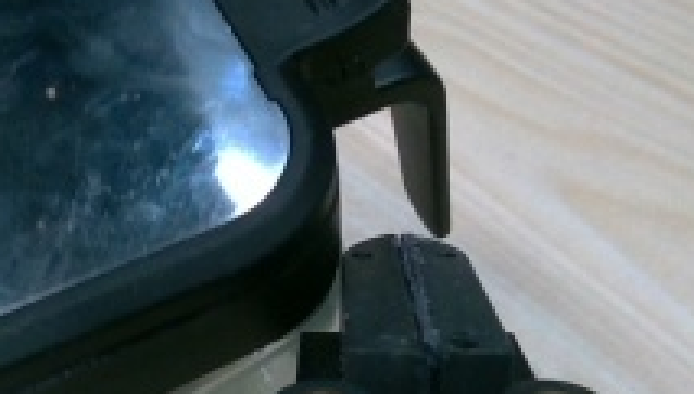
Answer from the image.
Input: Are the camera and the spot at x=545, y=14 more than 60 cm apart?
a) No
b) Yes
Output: a
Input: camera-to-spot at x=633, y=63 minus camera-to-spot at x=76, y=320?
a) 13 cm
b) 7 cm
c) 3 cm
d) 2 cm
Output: a
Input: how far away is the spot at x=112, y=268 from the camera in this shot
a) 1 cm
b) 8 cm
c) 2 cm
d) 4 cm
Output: b
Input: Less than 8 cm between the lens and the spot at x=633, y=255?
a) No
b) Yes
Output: a
